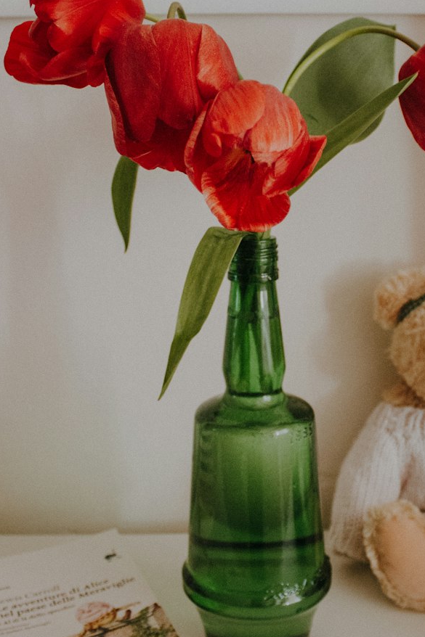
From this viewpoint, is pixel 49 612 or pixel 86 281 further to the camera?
pixel 86 281

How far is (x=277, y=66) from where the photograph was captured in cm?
85

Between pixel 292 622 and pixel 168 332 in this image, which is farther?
pixel 168 332

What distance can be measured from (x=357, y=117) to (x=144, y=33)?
0.62ft

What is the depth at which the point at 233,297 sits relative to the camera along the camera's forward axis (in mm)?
669

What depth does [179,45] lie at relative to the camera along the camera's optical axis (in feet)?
1.66

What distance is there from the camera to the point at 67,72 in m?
0.55

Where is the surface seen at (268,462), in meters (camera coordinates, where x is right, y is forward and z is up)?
(0.05, 0.67, -0.12)

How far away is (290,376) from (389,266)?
0.59 ft

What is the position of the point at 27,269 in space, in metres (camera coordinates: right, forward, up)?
(-0.22, 0.94, 0.06)

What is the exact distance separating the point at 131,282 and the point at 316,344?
0.24 metres

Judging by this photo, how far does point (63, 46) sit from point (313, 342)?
1.67ft

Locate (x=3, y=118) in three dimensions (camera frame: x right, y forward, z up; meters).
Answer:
(-0.25, 0.90, 0.24)

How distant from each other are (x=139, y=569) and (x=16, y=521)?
0.25 m

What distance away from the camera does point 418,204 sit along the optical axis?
896 mm

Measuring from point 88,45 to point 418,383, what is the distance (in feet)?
1.66

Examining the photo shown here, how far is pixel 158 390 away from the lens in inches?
37.9

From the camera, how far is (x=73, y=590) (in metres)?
0.80

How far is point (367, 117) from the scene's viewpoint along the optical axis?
0.60 m
